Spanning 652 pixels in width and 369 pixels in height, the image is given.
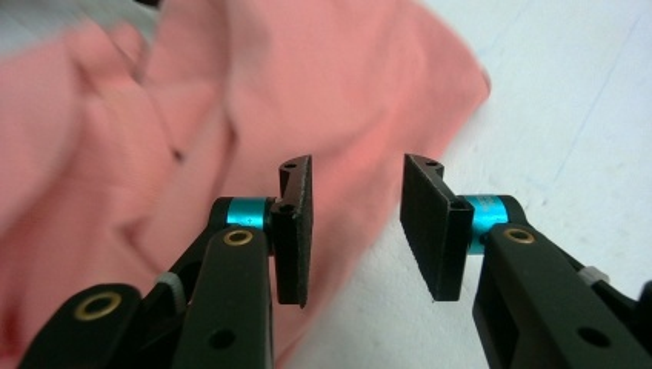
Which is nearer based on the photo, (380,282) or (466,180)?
(380,282)

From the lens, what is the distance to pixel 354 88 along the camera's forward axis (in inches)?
7.00

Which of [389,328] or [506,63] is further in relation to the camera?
[506,63]

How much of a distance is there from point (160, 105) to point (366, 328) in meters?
0.15

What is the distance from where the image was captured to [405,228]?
113 mm

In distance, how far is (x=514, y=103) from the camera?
0.651 feet

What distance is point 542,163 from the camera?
176 millimetres

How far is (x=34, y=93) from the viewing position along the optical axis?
16.7 cm

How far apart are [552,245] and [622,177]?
154 millimetres

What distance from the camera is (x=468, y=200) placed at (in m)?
0.08

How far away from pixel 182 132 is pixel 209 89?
0.03 metres

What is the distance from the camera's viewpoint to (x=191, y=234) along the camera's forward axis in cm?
12.9

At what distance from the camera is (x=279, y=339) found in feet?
0.41

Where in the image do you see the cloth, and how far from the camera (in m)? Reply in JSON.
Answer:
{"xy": [191, 131], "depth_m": 0.169}

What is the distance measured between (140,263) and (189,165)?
5.0 centimetres

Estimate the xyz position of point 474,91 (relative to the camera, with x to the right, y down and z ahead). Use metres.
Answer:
(0.086, -0.053, 0.192)

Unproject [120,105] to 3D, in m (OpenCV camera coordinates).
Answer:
(-0.104, -0.040, 0.169)

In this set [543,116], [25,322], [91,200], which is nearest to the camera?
[25,322]
